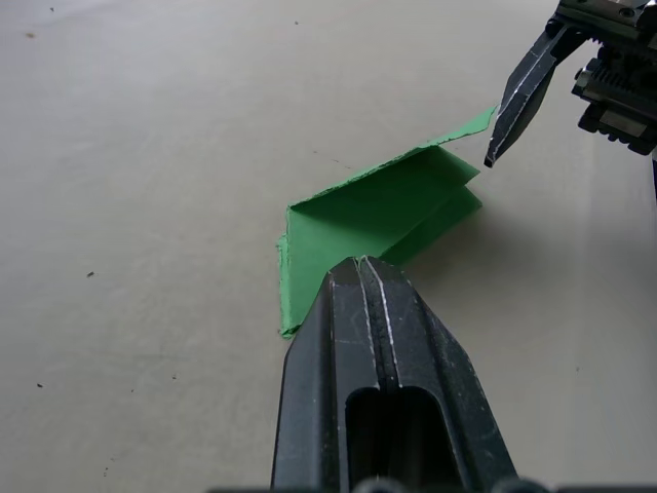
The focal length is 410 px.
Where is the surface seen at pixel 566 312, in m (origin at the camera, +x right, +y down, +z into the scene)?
(0.112, 0.031, 0.188)

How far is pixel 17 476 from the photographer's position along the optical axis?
0.327 feet

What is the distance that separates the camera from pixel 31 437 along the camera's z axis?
0.105 meters

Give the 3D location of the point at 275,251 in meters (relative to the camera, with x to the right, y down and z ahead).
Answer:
(-0.021, 0.002, 0.163)

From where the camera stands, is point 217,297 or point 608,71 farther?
point 608,71

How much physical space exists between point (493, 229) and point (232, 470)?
16.3 cm

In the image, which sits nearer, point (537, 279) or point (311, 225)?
point (311, 225)

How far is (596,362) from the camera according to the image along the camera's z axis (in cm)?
17.5

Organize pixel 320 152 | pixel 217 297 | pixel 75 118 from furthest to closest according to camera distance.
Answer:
pixel 320 152 → pixel 75 118 → pixel 217 297

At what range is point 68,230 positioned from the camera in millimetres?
142

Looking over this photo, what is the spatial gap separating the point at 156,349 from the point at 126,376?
11 mm

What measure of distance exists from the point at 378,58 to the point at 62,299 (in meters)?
0.235

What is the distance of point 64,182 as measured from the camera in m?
0.153

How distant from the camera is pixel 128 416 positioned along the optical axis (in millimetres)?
114

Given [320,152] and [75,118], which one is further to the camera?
[320,152]

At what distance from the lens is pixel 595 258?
0.216 metres

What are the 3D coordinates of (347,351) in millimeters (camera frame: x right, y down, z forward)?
(3, 16, 61)

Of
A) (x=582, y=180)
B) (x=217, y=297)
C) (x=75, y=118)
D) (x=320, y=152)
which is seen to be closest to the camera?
(x=217, y=297)

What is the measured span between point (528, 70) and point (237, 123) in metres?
0.139

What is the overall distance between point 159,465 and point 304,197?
0.383 feet

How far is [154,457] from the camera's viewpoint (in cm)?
11.0

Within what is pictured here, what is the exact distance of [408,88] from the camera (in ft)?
0.859

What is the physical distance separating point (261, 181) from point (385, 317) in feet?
0.425
